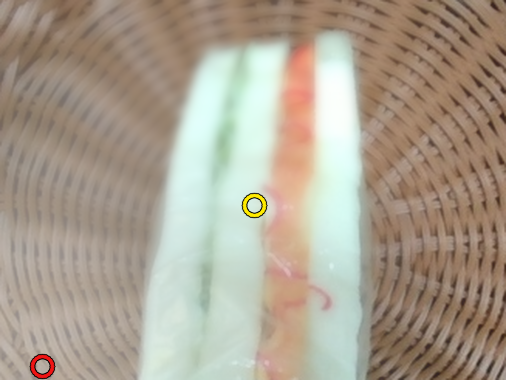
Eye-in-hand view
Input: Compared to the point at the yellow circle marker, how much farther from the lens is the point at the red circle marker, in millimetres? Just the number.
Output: 88
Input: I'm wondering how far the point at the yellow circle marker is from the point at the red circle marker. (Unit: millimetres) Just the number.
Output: 135
